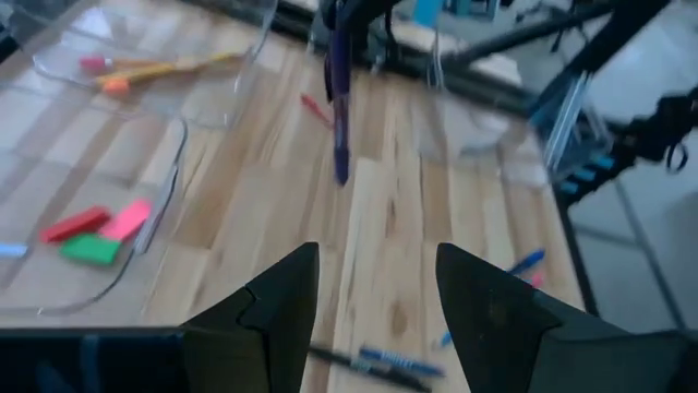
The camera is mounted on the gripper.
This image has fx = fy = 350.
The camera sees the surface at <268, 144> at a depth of 0.424 m.
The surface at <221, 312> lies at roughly 0.064 m from the camera.
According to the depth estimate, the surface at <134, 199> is 0.338 m from the camera.
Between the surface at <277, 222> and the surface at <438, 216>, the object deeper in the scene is the surface at <438, 216>.
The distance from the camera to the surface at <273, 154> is 0.418 m.
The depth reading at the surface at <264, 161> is 0.409 m.
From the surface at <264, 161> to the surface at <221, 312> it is 0.360 m.
